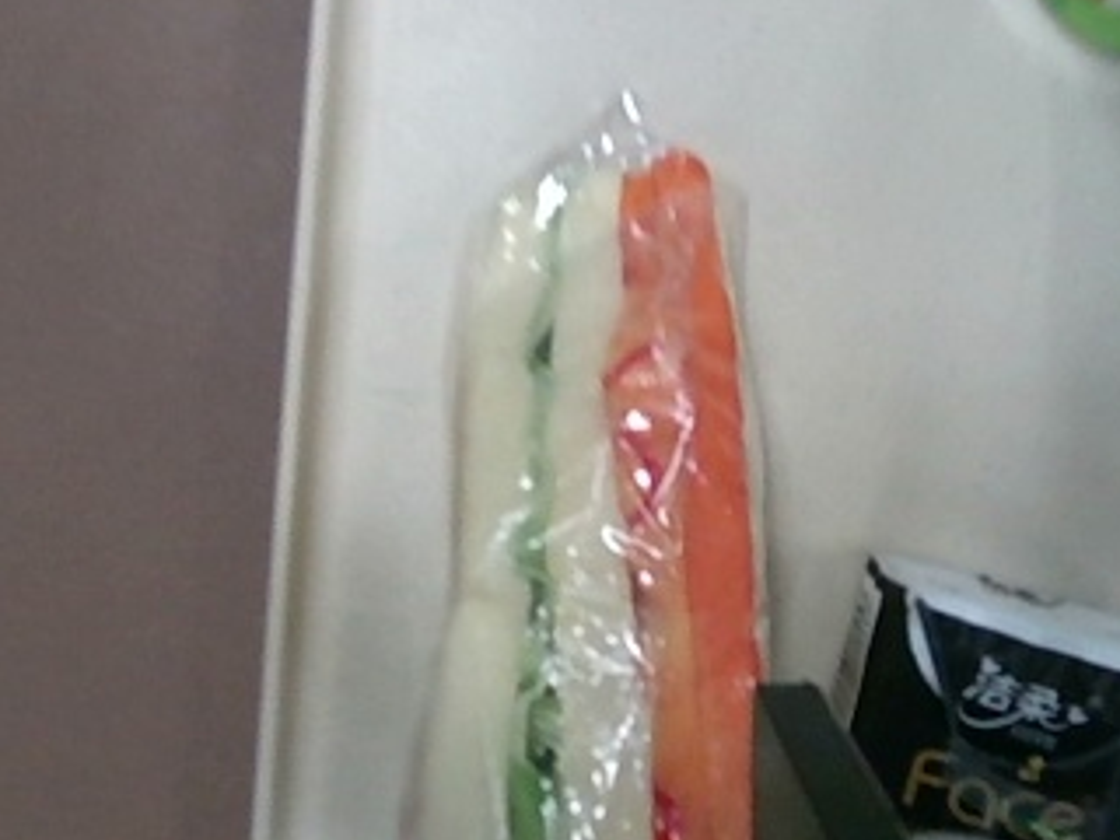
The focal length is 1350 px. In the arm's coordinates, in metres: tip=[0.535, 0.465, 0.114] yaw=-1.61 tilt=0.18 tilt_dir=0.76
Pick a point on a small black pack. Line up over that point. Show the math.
Small black pack: pixel (1009, 719)
Going straight down, the gripper lands at: (444, 573)
Error right in the picture ≈ 0.093 m
Error up in the picture ≈ -0.032 m
Picture right, in the arm's axes = (cos(yaw), sin(yaw)) = (cos(-1.61), sin(-1.61)) = (-0.039, -0.999)
Picture up, in the arm's axes = (-sin(yaw), cos(yaw)) = (0.999, -0.039)
Move = error right · picture right + error up · picture up = 0.093 · (-0.039, -0.999) + (-0.032) · (0.999, -0.039) = (-0.036, -0.092) m
New position = tip + move = (0.535, 0.465) + (-0.036, -0.092) = (0.499, 0.373) m
Length of the move = √((-0.036)² + (-0.092)²) = 0.099 m
Already lined up (within 0.02 m)? 0.099 ≥ 0.02, so no
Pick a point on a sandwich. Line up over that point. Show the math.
Sandwich: pixel (600, 554)
Going straight down, the gripper lands at: (444, 573)
Error right in the picture ≈ 0.025 m
Error up in the picture ≈ 0.004 m
Picture right, in the arm's axes = (cos(yaw), sin(yaw)) = (cos(-1.61), sin(-1.61)) = (-0.039, -0.999)
Picture up, in the arm's axes = (-sin(yaw), cos(yaw)) = (0.999, -0.039)
Move = error right · picture right + error up · picture up = 0.025 · (-0.039, -0.999) + 0.004 · (0.999, -0.039) = (0.003, -0.025) m
New position = tip + move = (0.535, 0.465) + (0.003, -0.025) = (0.538, 0.440) m
Length of the move = √(0.003² + (-0.025)²) = 0.025 m
Already lined up (within 0.02 m)? 0.025 ≥ 0.02, so no
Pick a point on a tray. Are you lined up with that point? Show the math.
Tray: pixel (862, 239)
Going straight down, the gripper lands at: (444, 573)
Error right in the picture ≈ 0.074 m
Error up in the picture ≈ 0.050 m
Picture right, in the arm's axes = (cos(yaw), sin(yaw)) = (cos(-1.61), sin(-1.61)) = (-0.039, -0.999)
Picture up, in the arm's axes = (-sin(yaw), cos(yaw)) = (0.999, -0.039)
Move = error right · picture right + error up · picture up = 0.074 · (-0.039, -0.999) + 0.050 · (0.999, -0.039) = (0.047, -0.076) m
New position = tip + move = (0.535, 0.465) + (0.047, -0.076) = (0.582, 0.389) m
Length of the move = √(0.047² + (-0.076)²) = 0.089 m
Lined up (within 0.02 m)? 0.089 ≥ 0.02, so no
